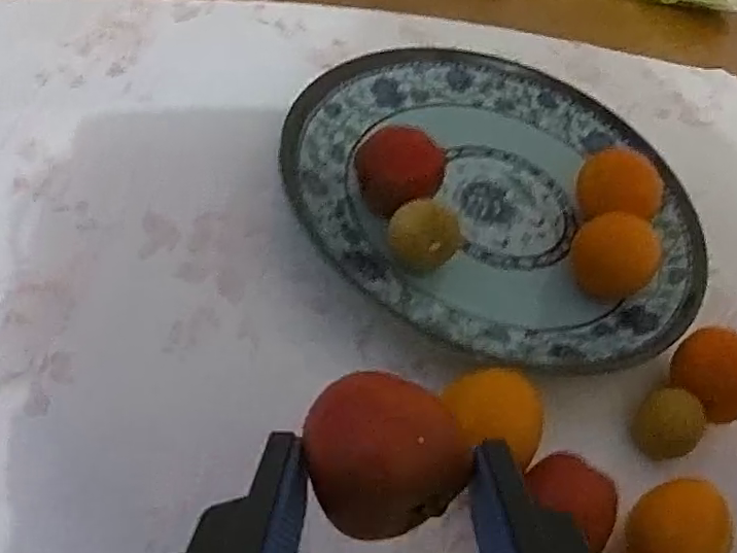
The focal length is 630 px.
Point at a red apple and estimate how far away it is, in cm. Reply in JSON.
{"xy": [384, 451], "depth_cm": 10.6}
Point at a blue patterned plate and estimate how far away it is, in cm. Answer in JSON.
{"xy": [657, 309], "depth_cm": 21.9}
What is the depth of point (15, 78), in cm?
25.1
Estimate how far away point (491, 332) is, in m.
0.202
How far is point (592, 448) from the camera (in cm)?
19.2
